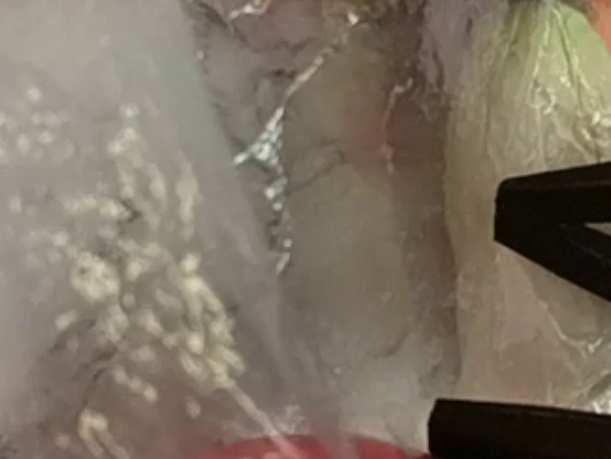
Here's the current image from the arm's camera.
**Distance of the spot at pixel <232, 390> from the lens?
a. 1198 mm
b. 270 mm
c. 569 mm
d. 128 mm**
d. 128 mm

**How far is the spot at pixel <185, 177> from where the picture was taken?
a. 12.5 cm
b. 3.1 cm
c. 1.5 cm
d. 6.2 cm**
a. 12.5 cm

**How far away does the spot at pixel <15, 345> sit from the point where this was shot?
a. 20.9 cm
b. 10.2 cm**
b. 10.2 cm

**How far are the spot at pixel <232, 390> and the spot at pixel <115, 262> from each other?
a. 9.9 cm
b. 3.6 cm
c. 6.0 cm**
b. 3.6 cm

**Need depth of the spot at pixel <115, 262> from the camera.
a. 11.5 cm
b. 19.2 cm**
a. 11.5 cm

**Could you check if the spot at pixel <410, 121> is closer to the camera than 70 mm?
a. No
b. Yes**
a. No

